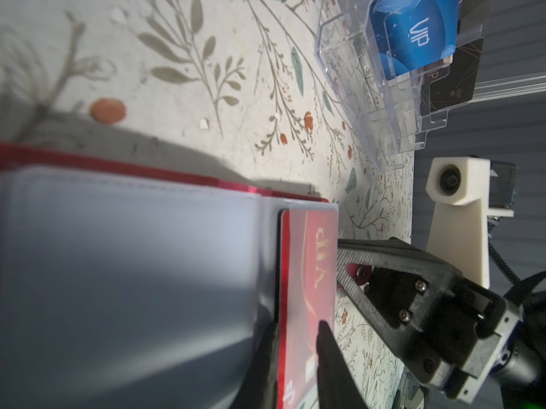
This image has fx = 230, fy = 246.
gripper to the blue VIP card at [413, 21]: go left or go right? Confirmed: right.
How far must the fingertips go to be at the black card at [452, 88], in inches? Close to 11.0 in.
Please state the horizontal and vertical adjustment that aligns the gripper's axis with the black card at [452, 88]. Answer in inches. Go 6.5 in to the right and 3.0 in up.
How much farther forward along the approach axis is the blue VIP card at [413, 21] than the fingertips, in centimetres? Estimated 13.9 cm.
